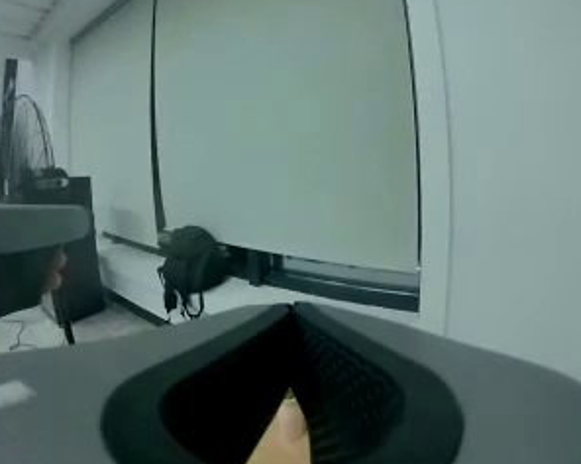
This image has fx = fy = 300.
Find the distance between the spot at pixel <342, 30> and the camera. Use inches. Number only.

42.2

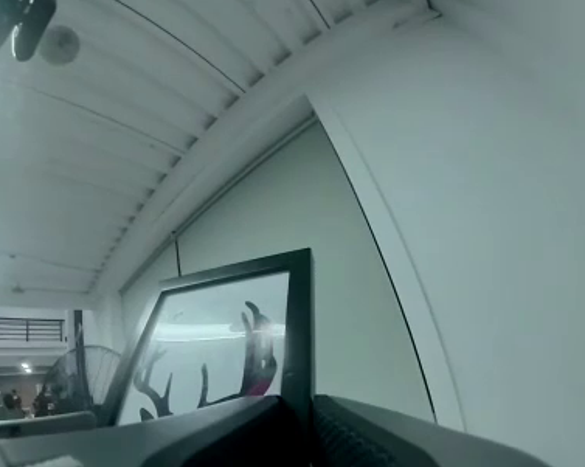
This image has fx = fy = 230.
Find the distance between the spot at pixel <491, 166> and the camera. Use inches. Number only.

29.7

